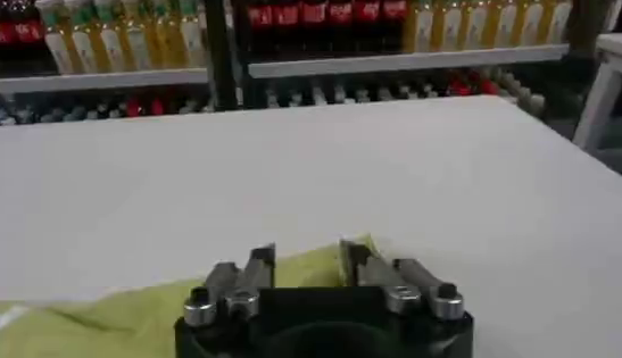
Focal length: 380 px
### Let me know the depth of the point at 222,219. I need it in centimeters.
35.7 centimetres

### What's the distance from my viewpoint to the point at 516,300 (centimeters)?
26.9 centimetres

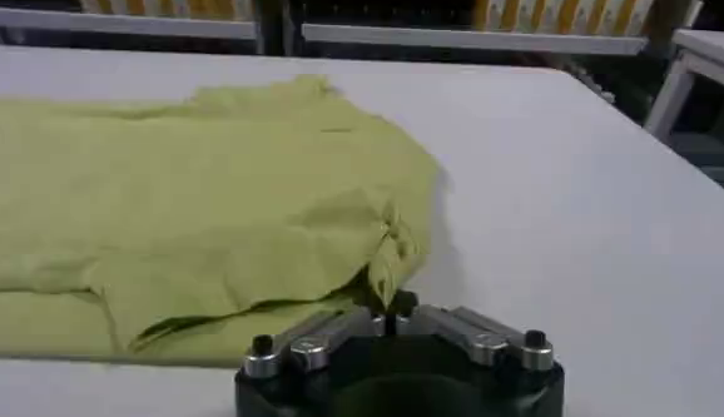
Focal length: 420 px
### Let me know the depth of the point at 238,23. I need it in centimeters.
102.4 centimetres

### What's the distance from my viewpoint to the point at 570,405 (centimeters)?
18.9 centimetres

